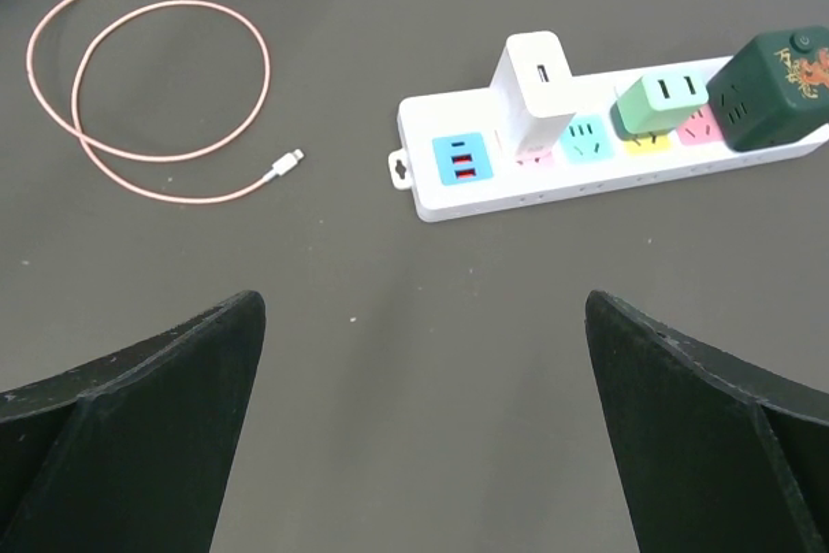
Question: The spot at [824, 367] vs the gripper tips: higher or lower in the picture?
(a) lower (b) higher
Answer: (a) lower

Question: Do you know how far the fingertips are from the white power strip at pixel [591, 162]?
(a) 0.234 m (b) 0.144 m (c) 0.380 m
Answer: (a) 0.234 m

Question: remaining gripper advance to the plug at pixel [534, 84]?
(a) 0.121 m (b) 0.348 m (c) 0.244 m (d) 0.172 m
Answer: (d) 0.172 m

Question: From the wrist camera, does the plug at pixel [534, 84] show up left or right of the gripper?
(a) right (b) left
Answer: (a) right

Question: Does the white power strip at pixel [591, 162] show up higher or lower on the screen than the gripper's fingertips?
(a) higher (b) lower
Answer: (a) higher

